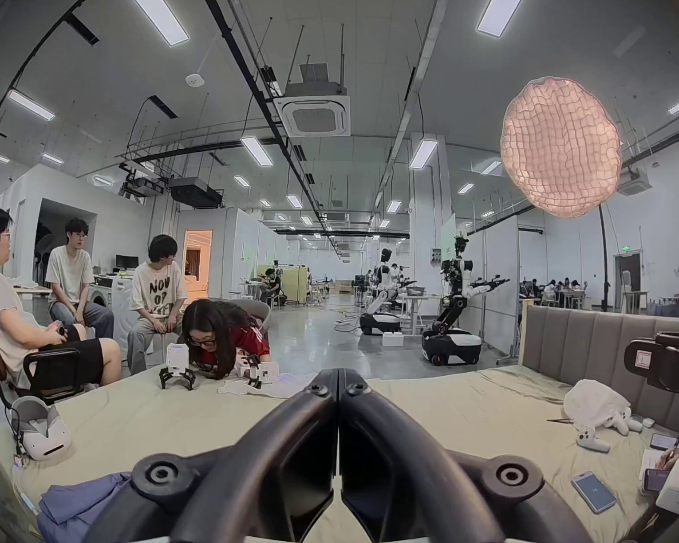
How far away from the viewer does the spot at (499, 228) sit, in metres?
2.97 metres or so.
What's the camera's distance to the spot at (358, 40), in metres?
Looks like 3.29 metres.
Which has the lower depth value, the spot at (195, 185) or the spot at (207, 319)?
The spot at (207, 319), by the look of it.
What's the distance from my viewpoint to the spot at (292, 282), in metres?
Maybe 7.57 metres.
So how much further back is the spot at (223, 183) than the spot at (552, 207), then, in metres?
by 6.15 metres
